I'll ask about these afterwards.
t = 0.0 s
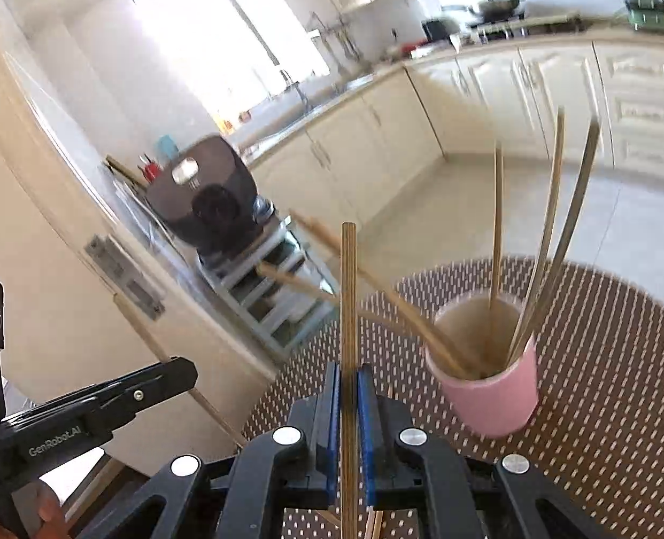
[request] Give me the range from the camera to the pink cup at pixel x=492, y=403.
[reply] Roughly 0.194 m.
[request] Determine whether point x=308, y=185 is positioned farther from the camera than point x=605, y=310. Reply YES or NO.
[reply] YES.
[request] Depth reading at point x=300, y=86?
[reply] Roughly 2.012 m.
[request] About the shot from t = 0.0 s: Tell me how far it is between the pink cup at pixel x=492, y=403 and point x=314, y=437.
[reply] Roughly 0.171 m.
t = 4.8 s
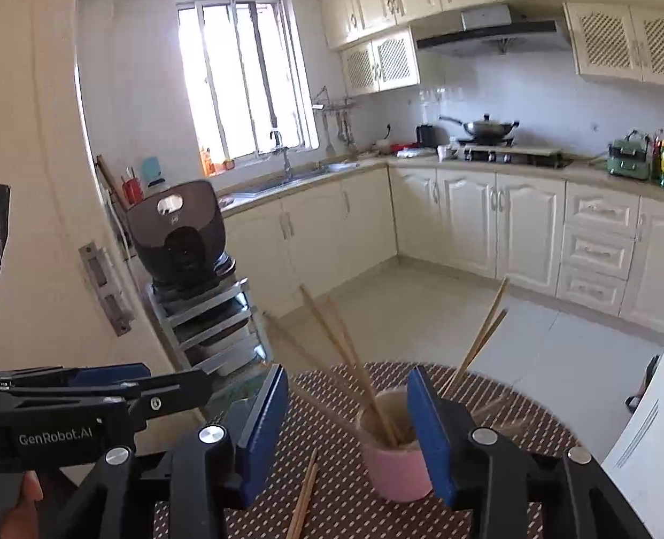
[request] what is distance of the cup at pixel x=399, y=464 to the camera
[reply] Roughly 0.244 m.
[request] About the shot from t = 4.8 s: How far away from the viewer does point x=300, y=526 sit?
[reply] Roughly 0.264 m.
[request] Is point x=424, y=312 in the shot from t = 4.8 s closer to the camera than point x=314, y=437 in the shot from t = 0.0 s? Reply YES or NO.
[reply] NO.
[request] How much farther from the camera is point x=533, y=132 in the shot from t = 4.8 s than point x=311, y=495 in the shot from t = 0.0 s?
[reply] 1.625 m.
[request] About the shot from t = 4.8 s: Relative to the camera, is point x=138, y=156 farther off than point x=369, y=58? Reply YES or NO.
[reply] NO.
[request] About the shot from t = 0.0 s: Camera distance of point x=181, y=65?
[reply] Roughly 1.653 m.
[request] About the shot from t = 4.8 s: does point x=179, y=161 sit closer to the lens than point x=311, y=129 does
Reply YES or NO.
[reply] YES.
